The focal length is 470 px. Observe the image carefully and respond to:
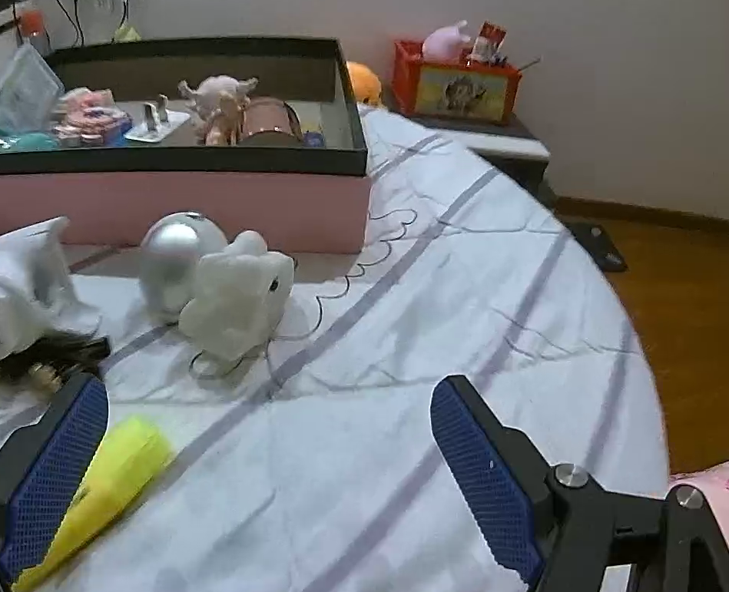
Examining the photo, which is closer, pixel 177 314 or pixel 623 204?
pixel 177 314

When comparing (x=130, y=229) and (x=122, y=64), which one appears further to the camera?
(x=122, y=64)

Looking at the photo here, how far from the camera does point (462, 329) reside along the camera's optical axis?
21.7 cm

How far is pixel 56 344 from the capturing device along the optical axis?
0.549ft

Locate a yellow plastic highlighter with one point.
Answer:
(115, 479)

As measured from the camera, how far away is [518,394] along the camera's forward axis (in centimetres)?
19.3

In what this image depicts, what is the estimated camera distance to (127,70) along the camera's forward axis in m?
0.36

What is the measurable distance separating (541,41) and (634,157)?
0.64 meters

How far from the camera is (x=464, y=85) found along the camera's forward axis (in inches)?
45.29

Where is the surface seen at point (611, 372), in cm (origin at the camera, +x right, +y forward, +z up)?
(12.2, 20.8, -3.8)

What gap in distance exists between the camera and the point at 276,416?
0.571 ft

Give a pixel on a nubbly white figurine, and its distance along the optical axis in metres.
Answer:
(238, 295), 0.173 metres

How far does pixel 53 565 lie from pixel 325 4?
137.8cm

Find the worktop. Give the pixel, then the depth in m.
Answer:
(430, 329), 0.215 m

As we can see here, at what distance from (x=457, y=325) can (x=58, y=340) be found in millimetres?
177

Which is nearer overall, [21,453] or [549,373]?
[21,453]

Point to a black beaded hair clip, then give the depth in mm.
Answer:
(46, 356), 162 mm

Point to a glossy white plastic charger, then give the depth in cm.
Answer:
[11,287], 14.4 cm

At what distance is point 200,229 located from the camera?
190mm

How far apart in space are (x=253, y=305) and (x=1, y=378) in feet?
0.39

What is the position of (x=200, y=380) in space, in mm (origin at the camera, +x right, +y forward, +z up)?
(-65, 181, -35)

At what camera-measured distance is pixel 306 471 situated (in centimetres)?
15.9
